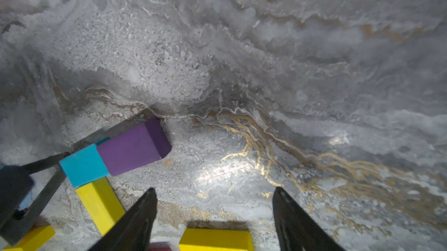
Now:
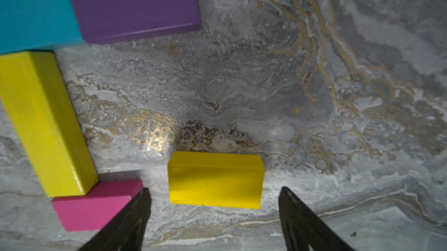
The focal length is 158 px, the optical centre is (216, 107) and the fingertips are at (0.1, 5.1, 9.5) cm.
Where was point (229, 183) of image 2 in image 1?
out of view
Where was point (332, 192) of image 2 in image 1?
out of view
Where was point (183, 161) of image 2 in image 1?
[189, 241]
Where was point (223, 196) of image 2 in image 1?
out of view
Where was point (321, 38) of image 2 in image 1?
[264, 140]
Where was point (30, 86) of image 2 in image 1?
[95, 199]
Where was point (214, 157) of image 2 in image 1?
[212, 236]
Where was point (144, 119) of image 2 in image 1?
[161, 207]
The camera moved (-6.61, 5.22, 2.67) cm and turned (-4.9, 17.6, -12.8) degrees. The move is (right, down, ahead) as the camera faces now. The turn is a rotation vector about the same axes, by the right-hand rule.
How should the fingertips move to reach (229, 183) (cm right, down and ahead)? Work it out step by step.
In image 1: out of view, so can't triangulate
Depth ≈ 10.1 cm
Right of the camera ≈ 0.8 cm
Down from the camera ≈ 4.6 cm
From the fingertips = (right, down, depth) - fingertips = (0.8, 4.6, 10.1) - (0.1, 5.1, 9.5) = (0.7, -0.5, 0.6) cm
Between the fingers? maybe
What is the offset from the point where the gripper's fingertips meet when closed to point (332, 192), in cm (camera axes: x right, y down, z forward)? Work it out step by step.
In image 1: out of view, so can't triangulate
Depth ≈ 11.8 cm
Right of the camera ≈ 8.7 cm
Down from the camera ≈ 5.9 cm
From the fingertips = (right, down, depth) - fingertips = (8.7, 5.9, 11.8) - (0.1, 5.1, 9.5) = (8.6, 0.8, 2.3) cm
Between the fingers? no
